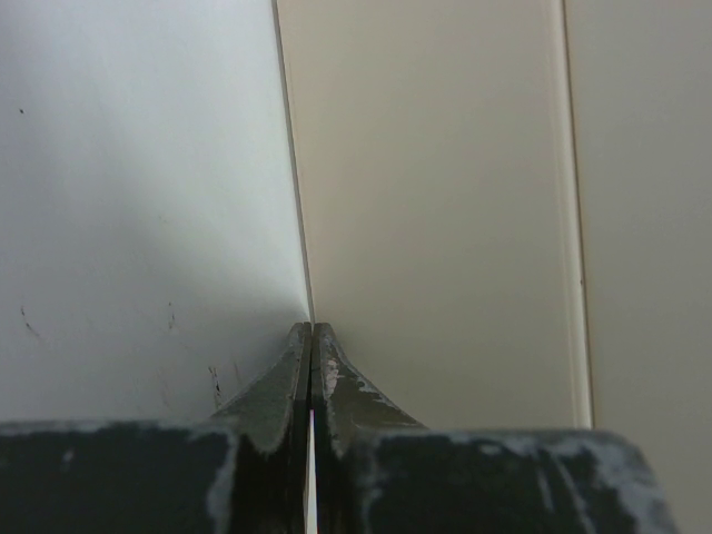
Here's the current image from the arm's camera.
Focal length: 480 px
The estimated depth of the spot at <81, 325> from the camera is 108 millimetres.
The estimated depth of the spot at <155, 120> from the camera is 123 millimetres.
The estimated depth of the spot at <374, 251> from the camera is 148 millimetres.
The estimated depth of the spot at <377, 408> from the camera is 81 millimetres.
The estimated depth of the spot at <233, 77> from the camera is 142 millimetres.
The estimated depth of the spot at <353, 228> from the camera is 151 millimetres.
